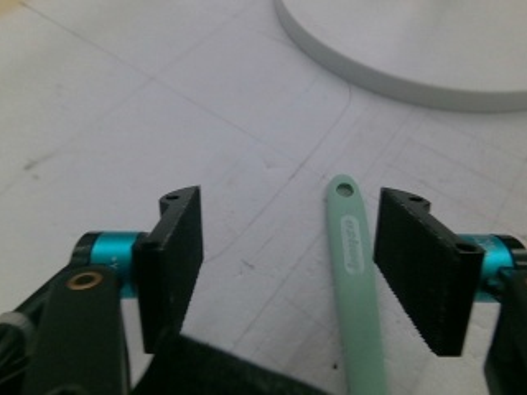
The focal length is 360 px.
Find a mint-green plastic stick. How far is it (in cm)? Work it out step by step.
Location: (348, 229)
Endpoints: (334, 287), (375, 283)
Size in pixels = √((375 - 334)² + (287 - 283)²) = 41 px
Physical size ≈ 1.5 cm
Depth = focal length × physical size / size in pixels = 360 × 1.5 / 41 = 13.2 cm
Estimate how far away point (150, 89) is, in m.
0.195
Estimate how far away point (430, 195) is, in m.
0.155
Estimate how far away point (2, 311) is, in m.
0.135
